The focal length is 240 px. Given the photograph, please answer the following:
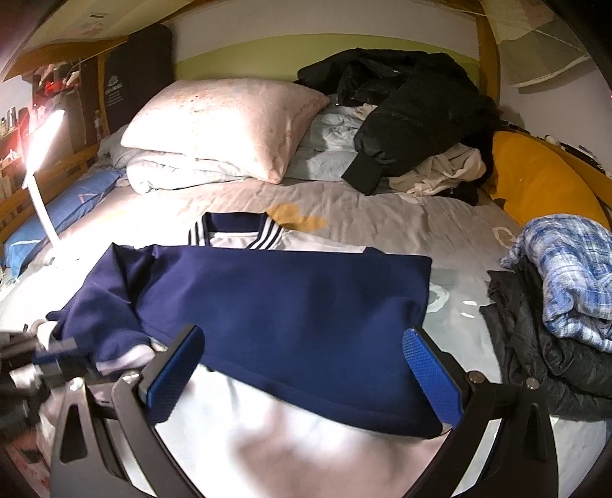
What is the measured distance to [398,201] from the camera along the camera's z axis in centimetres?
50.1

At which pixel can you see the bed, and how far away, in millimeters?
(383, 214), 457 millimeters

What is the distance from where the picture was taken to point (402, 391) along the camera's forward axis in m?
0.154

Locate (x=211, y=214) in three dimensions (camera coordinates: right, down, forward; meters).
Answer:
(-0.179, -0.084, 0.424)

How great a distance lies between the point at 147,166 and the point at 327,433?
87.2 cm

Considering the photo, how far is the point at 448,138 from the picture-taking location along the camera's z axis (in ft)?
1.585

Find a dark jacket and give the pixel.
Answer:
(543,352)

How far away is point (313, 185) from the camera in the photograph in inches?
23.00

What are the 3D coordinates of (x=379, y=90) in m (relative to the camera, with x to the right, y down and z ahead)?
(0.228, -0.508, 0.550)

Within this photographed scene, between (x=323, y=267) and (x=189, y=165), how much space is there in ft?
1.921

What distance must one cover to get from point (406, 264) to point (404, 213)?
21.0 cm

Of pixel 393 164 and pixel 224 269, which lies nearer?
pixel 224 269

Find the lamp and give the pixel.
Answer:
[39, 160]

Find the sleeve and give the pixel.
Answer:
[103, 298]

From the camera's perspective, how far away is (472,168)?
0.503 meters

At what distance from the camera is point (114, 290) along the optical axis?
256mm

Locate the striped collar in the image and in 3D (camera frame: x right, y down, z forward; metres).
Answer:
(235,228), at (-0.125, -0.055, 0.416)

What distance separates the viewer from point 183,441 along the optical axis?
131 mm

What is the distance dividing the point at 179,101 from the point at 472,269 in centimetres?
87.7

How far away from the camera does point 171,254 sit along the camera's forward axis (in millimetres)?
360

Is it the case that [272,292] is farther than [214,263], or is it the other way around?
[214,263]

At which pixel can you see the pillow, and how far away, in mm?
(226,122), 547 mm

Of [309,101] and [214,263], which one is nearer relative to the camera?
[214,263]
